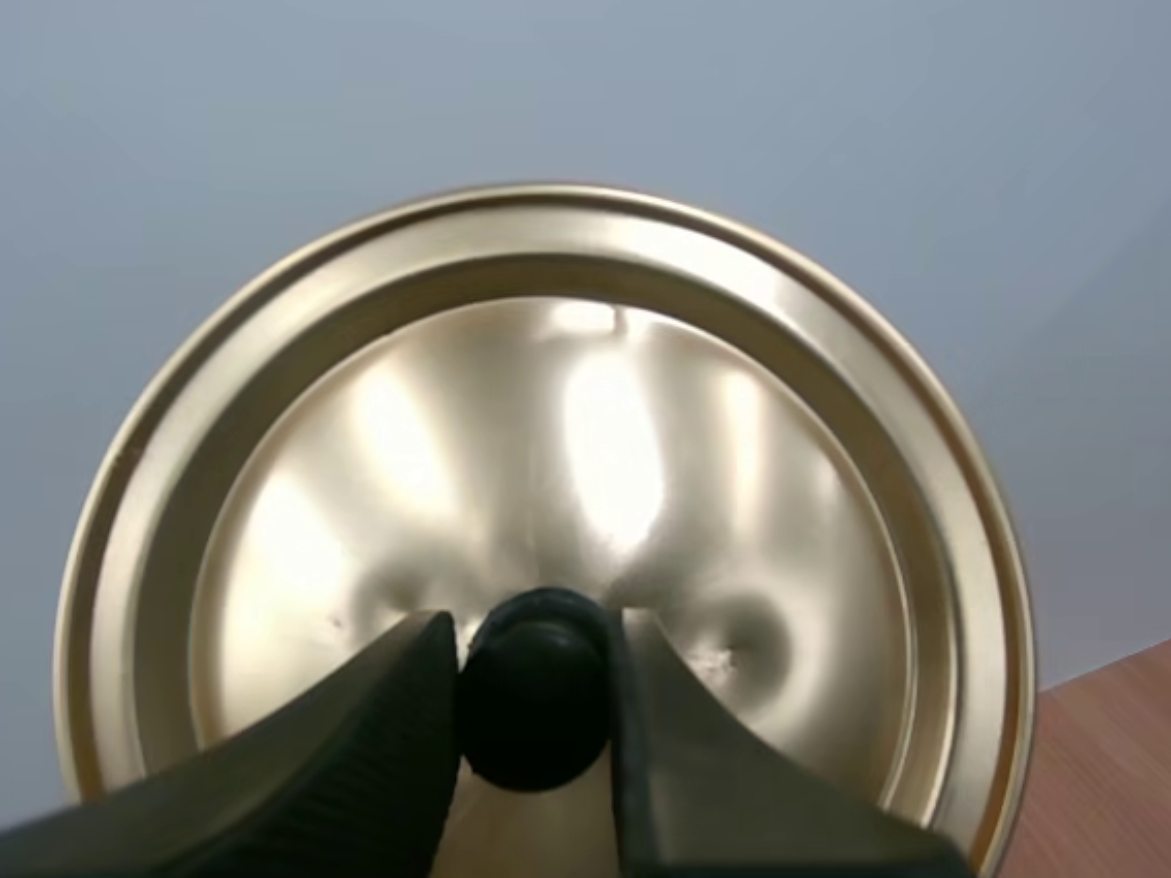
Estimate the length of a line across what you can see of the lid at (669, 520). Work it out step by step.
Actual size ≈ 17.5 cm
Endpoints: (101, 470), (1016, 552)
Size in pixels = √((1016 − 101)² + (552 − 470)²) = 919 px
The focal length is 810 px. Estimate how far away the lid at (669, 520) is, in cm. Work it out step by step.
Depth = focal length × actual size / size in pixels = 810 × 17.5 / 919 = 15.4 cm
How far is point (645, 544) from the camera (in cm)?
16.2
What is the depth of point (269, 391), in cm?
16.2
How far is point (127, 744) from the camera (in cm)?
14.9
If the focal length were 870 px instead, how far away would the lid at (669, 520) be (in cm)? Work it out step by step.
Depth = focal length × actual size / size in pixels = 870 × 17.5 / 919 = 16.6 cm
